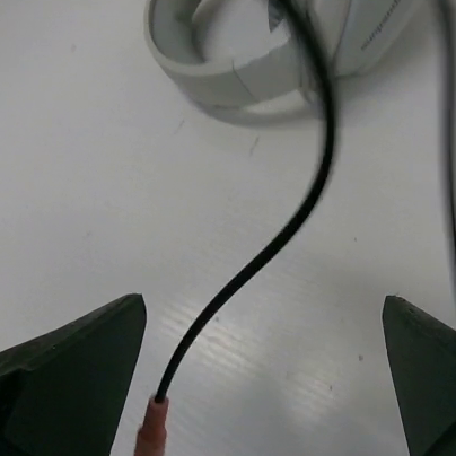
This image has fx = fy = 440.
> Is the padded headband at (242, 81) the wrong answer to 'which is more to the left in this image, the padded headband at (242, 81) or the headphones at (357, 19)?'
Format: JSON
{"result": "no"}
> If the photo were rotated 180 degrees, which side would the headphones at (357, 19) end up on, left or right? Format: JSON
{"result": "left"}
